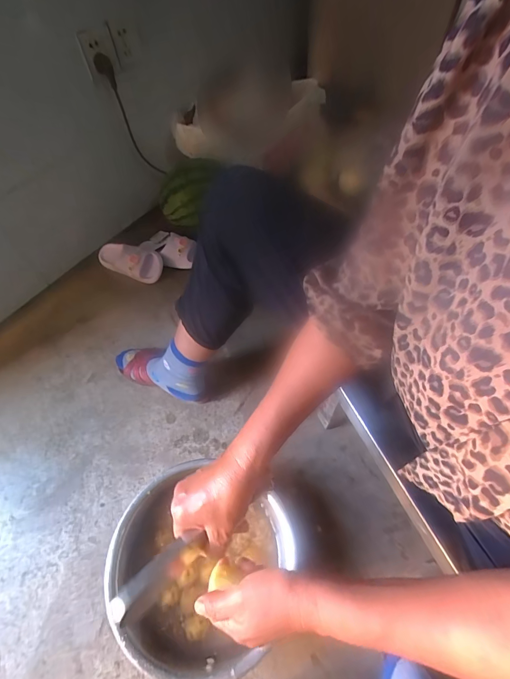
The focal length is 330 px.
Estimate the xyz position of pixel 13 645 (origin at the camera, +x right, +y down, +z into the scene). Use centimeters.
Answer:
(-39.5, 50.1, 54.4)

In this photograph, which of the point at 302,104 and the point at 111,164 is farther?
the point at 302,104

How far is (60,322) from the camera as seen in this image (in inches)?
34.21

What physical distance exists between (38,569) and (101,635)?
0.17m

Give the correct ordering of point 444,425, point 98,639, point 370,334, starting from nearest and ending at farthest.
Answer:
point 444,425
point 370,334
point 98,639

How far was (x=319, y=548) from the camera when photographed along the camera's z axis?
59.4 centimetres

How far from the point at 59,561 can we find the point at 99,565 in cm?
7.3

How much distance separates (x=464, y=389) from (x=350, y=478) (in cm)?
48.8

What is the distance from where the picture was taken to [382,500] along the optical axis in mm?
635

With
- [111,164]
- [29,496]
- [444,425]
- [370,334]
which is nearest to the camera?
[444,425]

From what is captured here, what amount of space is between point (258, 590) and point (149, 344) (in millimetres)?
684

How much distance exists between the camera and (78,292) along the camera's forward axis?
905mm

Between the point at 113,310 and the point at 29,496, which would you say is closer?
the point at 29,496

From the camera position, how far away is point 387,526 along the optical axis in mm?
612

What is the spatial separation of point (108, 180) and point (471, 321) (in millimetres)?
997

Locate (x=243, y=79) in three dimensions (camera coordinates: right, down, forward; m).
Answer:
(-0.034, -0.794, 1.014)

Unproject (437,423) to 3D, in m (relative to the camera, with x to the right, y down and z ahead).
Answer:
(0.152, 0.070, 0.277)

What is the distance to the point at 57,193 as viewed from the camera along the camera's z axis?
863 mm

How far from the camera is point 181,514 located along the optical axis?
0.33 m

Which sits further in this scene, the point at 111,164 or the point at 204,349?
the point at 111,164

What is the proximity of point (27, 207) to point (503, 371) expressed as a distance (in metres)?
1.03

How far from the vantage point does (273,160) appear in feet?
3.84

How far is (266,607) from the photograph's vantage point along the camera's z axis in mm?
283
